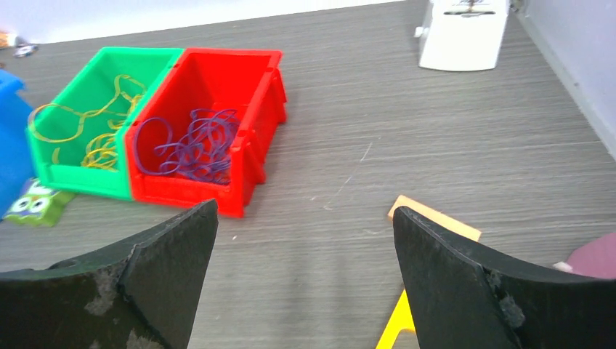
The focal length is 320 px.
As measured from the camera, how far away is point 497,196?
293 millimetres

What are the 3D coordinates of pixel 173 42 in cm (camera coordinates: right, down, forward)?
(-23.3, -22.7, 53.2)

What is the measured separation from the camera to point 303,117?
1.269 ft

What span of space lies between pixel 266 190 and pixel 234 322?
0.130 meters

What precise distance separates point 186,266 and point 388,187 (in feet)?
0.777

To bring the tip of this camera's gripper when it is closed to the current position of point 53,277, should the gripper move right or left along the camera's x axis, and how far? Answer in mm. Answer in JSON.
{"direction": "left", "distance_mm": 45}

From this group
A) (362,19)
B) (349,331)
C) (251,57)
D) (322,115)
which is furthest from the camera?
(362,19)

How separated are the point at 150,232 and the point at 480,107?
368mm

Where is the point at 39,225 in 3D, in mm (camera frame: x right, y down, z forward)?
(-301, 56, 347)

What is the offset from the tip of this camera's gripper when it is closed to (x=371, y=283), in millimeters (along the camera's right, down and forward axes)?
(55, 74, 115)

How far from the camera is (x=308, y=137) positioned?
366mm

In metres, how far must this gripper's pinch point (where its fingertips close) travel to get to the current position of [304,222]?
0.158

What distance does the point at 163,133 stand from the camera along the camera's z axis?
33.4cm

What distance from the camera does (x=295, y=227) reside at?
11.95 inches

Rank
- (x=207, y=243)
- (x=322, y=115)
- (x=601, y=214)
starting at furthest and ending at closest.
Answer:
(x=322, y=115) → (x=601, y=214) → (x=207, y=243)

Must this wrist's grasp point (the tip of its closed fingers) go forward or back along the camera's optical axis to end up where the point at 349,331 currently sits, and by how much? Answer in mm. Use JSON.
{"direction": "forward", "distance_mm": 97}

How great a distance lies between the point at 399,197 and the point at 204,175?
20.4 cm

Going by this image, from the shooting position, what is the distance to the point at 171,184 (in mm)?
294

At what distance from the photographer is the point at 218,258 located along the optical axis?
29.6 centimetres

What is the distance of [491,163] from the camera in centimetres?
31.5

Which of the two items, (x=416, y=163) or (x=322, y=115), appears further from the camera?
(x=322, y=115)

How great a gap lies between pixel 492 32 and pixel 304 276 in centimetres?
34.2

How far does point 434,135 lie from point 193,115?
0.279 m

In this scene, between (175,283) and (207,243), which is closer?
(175,283)

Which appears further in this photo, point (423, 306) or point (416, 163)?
point (416, 163)

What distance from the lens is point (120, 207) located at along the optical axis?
13.64 inches

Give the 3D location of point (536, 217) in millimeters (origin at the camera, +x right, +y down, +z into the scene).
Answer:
(202, 37, 277)
